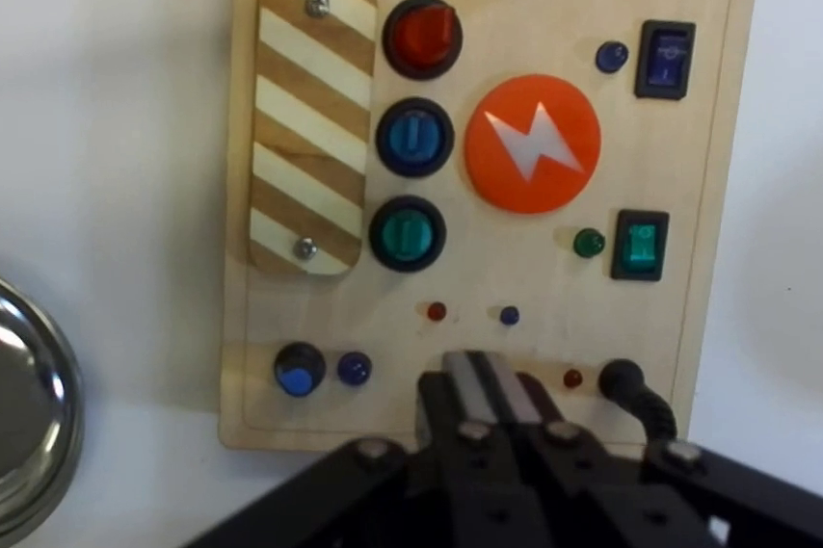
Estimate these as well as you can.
quick one: does the wooden control board near 342,314 move right or left to get to the orange disc near 534,193?
right
Compared to the wooden control board near 342,314, is the orange disc near 534,193 down or up on screen?
up
Is the width of the orange disc near 534,193 too great for fingers that open to 2.1 cm?
yes
